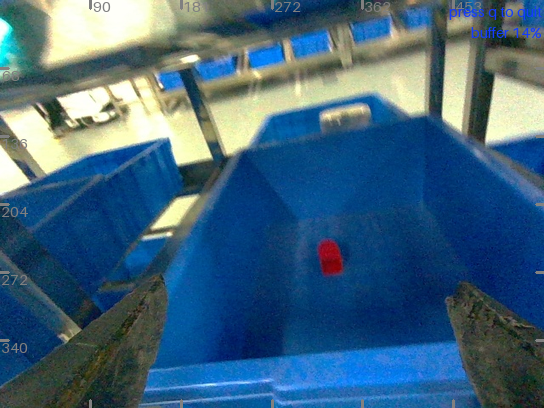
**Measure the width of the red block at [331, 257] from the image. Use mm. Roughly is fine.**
32 millimeters

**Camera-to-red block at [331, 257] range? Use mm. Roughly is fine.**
522 millimeters

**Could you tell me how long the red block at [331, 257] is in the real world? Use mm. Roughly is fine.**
58 millimeters

